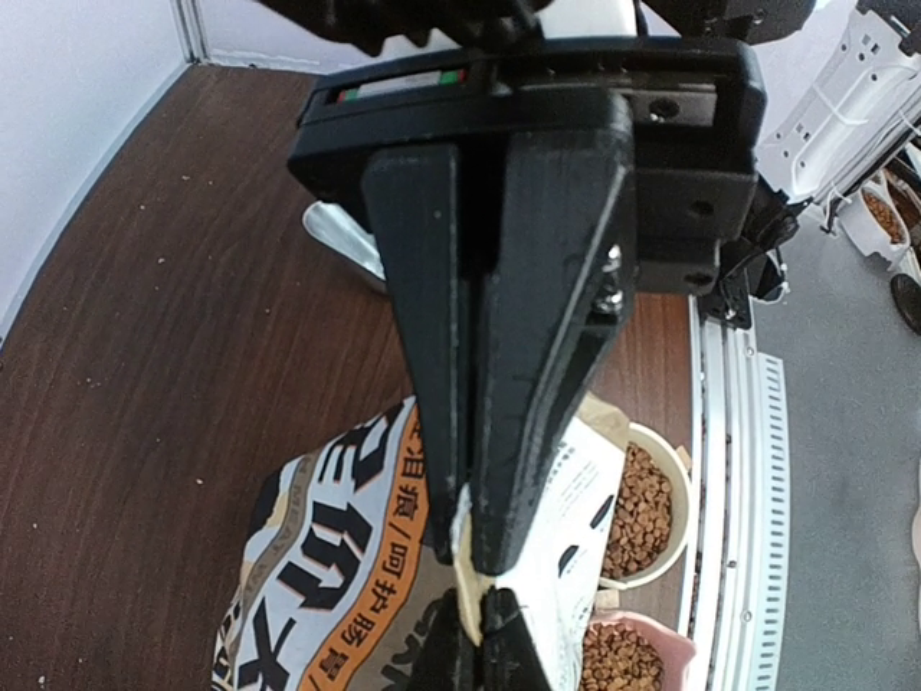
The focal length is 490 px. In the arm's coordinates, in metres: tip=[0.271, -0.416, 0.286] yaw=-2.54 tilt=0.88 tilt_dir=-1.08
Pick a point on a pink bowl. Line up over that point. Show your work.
Pink bowl: pixel (677, 651)
Going straight down, the gripper lands at: (428, 587)
Error right in the image ≈ 0.177 m
Error up in the image ≈ -0.056 m
Image right, in the arm's axes = (cos(yaw), sin(yaw)) = (cos(-2.54), sin(-2.54)) = (-0.824, -0.566)
Image up, in the arm's axes = (-sin(yaw), cos(yaw)) = (0.566, -0.824)
Move = error right · image right + error up · image up = 0.177 · (-0.824, -0.566) + (-0.056) · (0.566, -0.824) = (-0.178, -0.054) m
Target = tip + move = (0.271, -0.416) + (-0.178, -0.054) = (0.093, -0.470) m
Distance to move = √((-0.178)² + (-0.054)²) = 0.186 m
Lined up before moving (within 0.02 m)? 0.186 ≥ 0.02, so no
